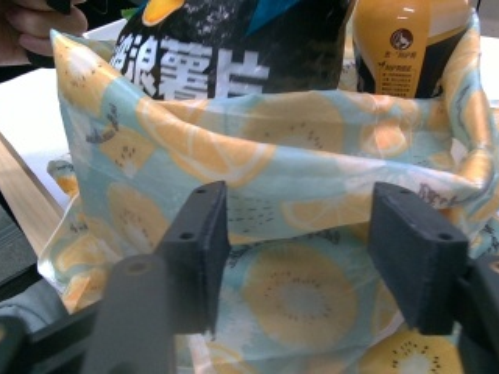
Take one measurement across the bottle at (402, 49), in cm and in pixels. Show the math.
Actual size ≈ 4.9 cm
Edges: (356, 49), (452, 49)
Size in the image = 452 - 356 = 96 px
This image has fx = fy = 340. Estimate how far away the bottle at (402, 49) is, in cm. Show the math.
Distance = focal length * actual size / size in the image = 340 * 4.9 / 96 = 17.4 cm
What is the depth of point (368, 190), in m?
0.097
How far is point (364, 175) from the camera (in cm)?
9.6
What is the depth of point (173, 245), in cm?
7.0
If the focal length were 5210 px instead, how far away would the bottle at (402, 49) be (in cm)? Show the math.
Distance = focal length * actual size / size in the image = 5210 * 4.9 / 96 = 265.9 cm
